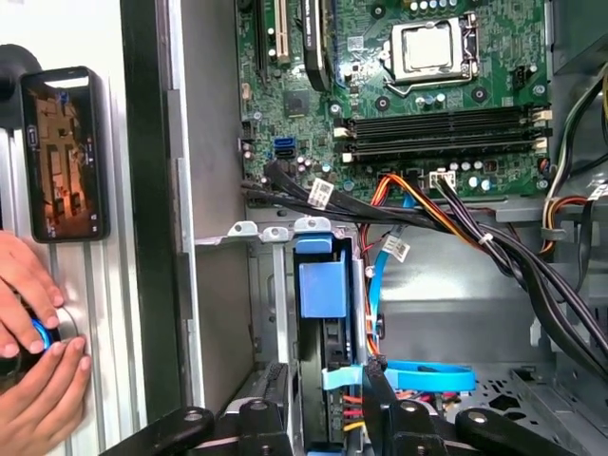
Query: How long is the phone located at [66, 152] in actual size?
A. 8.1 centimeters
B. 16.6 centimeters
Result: B
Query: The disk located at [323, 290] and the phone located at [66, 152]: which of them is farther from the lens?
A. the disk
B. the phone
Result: B
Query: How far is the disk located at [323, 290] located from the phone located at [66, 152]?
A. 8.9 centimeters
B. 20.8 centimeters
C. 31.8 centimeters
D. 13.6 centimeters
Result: C
